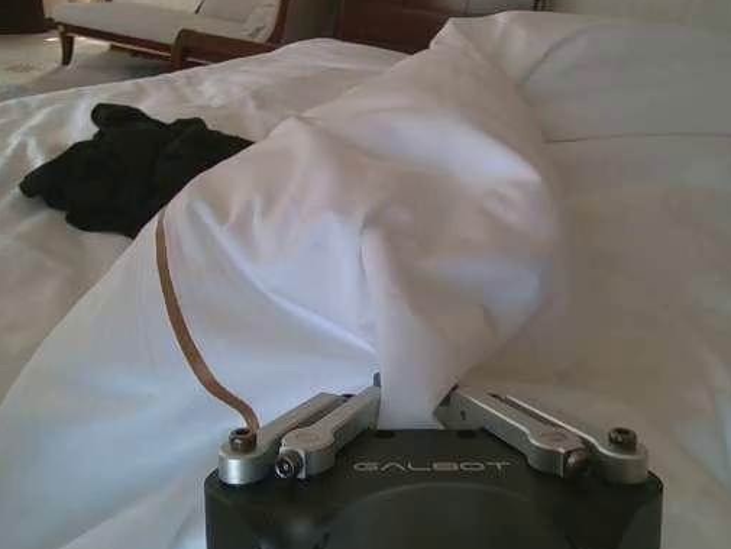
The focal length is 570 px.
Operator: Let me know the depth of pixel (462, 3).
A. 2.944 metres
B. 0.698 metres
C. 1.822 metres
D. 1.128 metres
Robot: A.
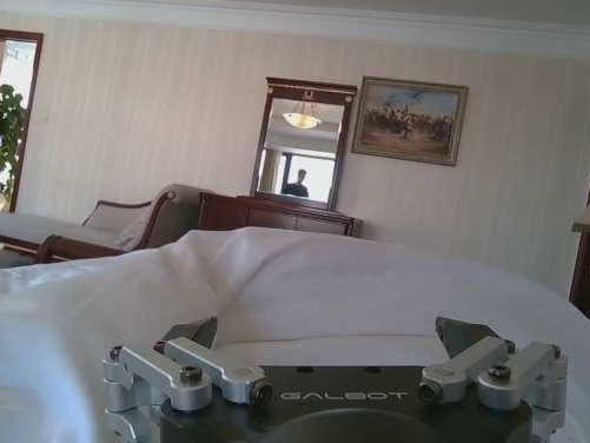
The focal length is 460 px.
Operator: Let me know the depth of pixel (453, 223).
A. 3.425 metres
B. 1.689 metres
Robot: A.
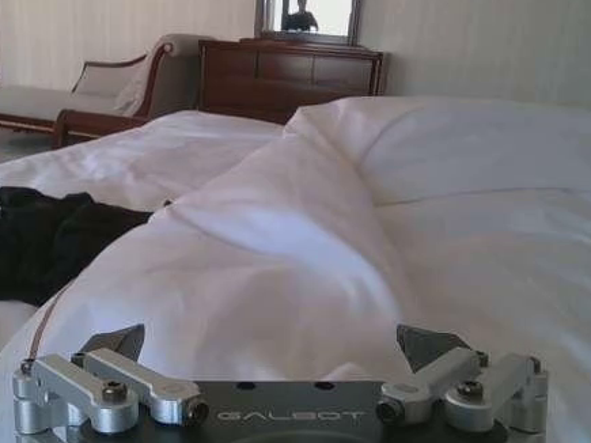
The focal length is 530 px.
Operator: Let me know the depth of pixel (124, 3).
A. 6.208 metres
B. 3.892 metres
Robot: B.
